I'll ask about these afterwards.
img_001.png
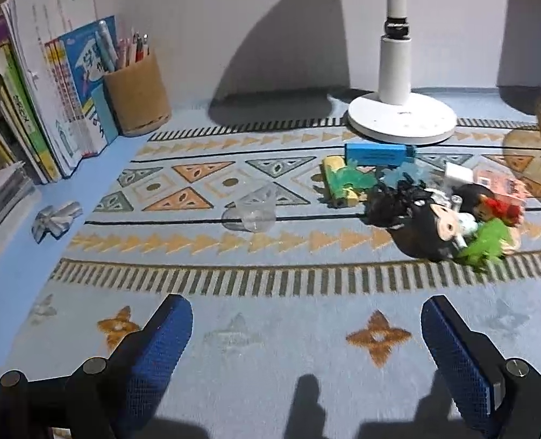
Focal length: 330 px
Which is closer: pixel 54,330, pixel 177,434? pixel 177,434
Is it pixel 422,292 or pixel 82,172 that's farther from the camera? pixel 82,172
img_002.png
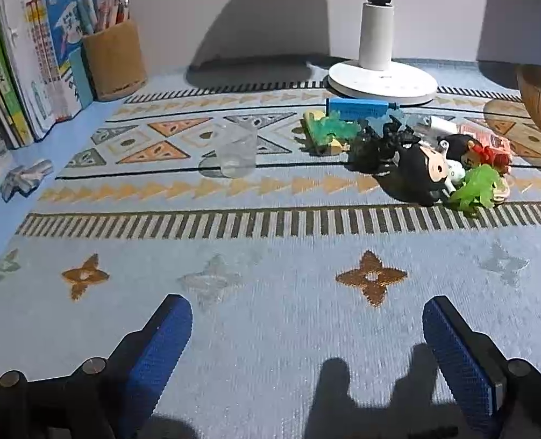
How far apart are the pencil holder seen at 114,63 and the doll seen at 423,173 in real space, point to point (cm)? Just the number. 47.2
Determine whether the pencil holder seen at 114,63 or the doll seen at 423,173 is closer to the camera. doll
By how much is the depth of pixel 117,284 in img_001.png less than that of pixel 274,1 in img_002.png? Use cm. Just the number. 16.1
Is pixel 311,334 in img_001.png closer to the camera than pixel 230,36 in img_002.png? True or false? True
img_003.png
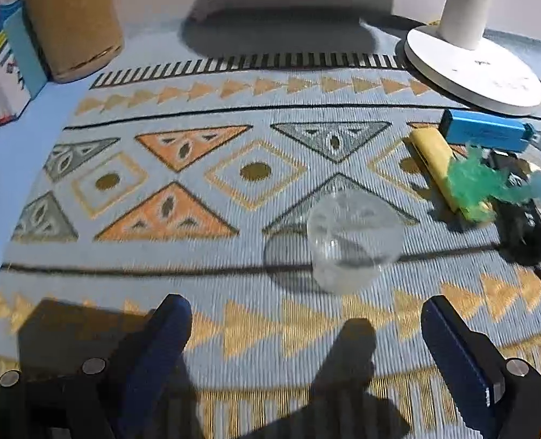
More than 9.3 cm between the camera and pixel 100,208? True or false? True
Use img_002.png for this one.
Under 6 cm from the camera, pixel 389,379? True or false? False
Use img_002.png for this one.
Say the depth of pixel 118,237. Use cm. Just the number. 23.7
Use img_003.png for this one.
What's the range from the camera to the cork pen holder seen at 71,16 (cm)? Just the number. 23.8
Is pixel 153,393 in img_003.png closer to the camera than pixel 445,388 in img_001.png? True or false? True
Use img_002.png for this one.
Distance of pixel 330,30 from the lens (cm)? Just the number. 46.0
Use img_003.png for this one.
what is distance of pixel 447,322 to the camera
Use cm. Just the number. 8.9
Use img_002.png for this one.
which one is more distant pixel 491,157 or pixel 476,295 pixel 491,157
